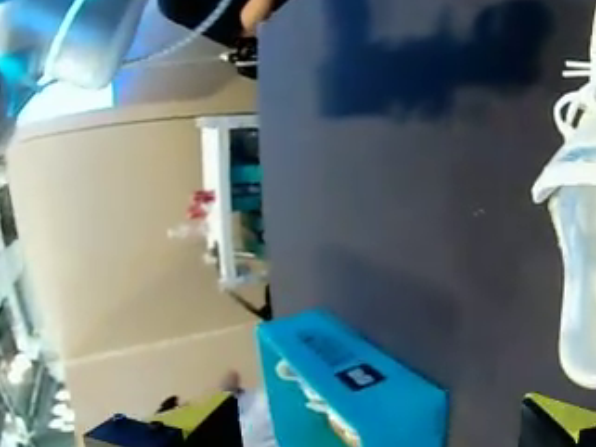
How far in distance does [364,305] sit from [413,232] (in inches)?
7.18

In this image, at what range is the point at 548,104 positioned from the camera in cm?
28.3

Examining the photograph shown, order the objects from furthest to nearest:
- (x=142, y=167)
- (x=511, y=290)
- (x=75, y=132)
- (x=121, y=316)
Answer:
(x=121, y=316) > (x=142, y=167) > (x=75, y=132) > (x=511, y=290)

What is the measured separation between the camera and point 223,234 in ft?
5.981

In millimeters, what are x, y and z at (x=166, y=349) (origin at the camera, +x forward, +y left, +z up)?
(2667, 998, -886)

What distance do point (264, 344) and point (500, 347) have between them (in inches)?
17.99

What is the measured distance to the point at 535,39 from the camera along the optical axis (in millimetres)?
281

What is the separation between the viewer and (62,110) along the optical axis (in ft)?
5.595

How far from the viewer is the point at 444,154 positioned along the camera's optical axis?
413 millimetres

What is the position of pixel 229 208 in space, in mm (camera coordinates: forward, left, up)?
(1794, 318, 70)

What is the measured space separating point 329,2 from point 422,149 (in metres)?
0.351

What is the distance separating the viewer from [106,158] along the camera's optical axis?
6.811ft

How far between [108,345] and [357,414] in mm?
2607

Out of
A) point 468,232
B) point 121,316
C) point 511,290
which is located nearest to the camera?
point 511,290

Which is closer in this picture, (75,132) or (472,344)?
(472,344)

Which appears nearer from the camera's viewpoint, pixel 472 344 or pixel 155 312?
pixel 472 344

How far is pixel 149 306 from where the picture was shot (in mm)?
2558

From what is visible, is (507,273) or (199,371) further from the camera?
(199,371)

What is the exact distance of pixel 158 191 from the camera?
2290mm

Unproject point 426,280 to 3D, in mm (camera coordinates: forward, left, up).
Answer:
(468, -159, -72)

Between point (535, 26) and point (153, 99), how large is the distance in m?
2.128

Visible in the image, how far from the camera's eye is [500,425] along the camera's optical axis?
0.365m

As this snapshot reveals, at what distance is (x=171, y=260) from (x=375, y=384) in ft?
7.253
